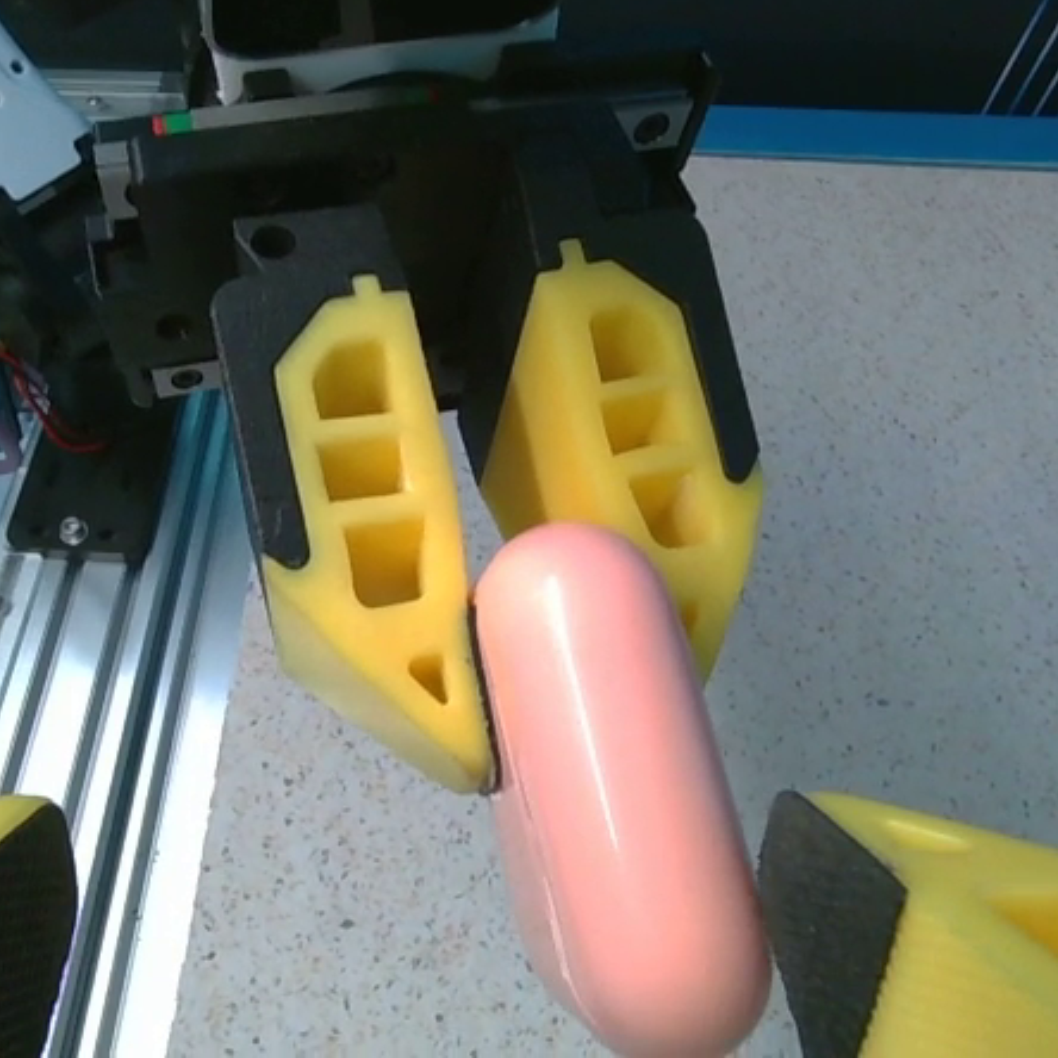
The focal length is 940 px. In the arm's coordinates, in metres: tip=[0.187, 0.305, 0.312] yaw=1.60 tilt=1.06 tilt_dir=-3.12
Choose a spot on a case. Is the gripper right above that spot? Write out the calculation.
Case: pixel (615, 797)
Where the gripper would land: (400, 1056)
Error right in the picture ≈ 0.021 m
Error up in the picture ≈ 0.004 m
Picture right, in the arm's axes = (cos(yaw), sin(yaw)) = (cos(1.60), sin(1.60)) = (-0.029, 1.000)
Picture up, in the arm's axes = (-sin(yaw), cos(yaw)) = (-1.000, -0.029)
Move = error right × picture right + error up × picture up = 0.021 × (-0.029, 1.000) + 0.004 × (-1.000, -0.029) = (-0.005, 0.021) m
Goal = tip + move = (0.187, 0.305) + (-0.005, 0.021) = (0.182, 0.326) m
Distance to move = √((-0.005)² + 0.021²) = 0.022 m
Lined up (within 0.02 m)? 0.022 ≥ 0.02, so no
